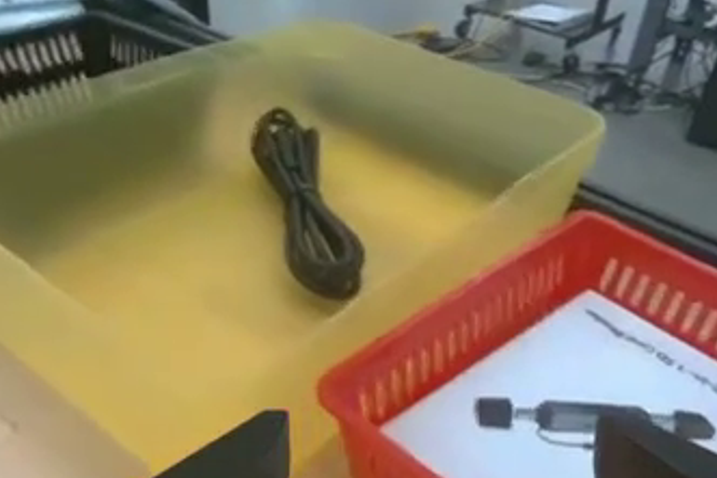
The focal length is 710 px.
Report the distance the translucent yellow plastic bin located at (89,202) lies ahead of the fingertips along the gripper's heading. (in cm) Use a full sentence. Along where the gripper points, the separation between its tips and the translucent yellow plastic bin is 23.5 cm.
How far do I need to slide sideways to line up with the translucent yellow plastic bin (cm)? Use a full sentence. The left/right gap between the gripper fingers and the translucent yellow plastic bin measures 14.9 cm to the left.
